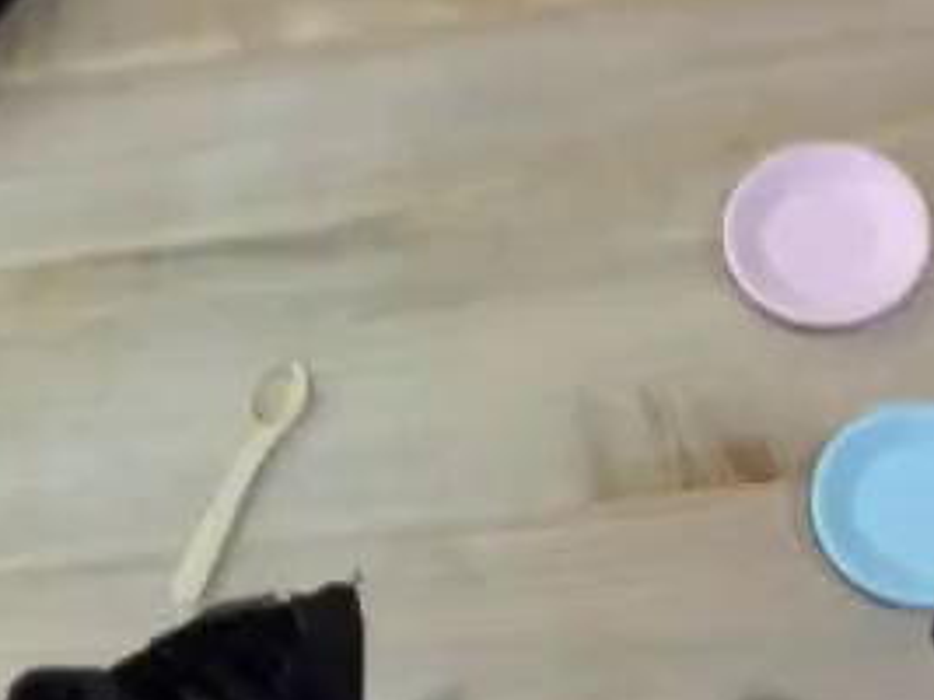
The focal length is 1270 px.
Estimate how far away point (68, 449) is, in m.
0.54
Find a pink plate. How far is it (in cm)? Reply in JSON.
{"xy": [830, 229], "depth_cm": 51.3}
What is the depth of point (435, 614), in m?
0.50
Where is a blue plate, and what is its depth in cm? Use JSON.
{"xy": [921, 491], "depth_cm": 48.5}
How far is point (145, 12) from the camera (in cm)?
58.5
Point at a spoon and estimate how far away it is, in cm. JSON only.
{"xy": [285, 386], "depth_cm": 53.3}
